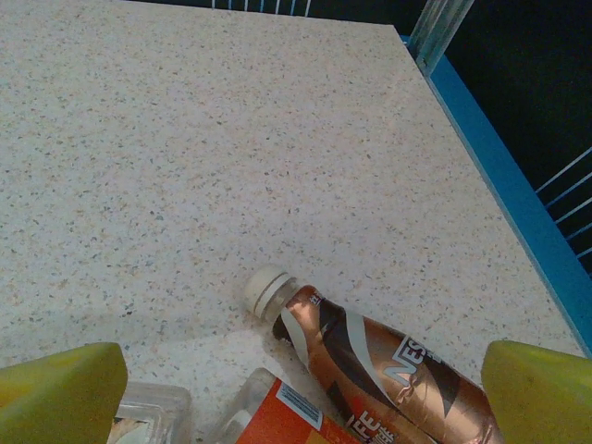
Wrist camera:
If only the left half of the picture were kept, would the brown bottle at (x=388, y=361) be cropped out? yes
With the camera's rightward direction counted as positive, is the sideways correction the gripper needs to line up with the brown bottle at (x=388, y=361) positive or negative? positive
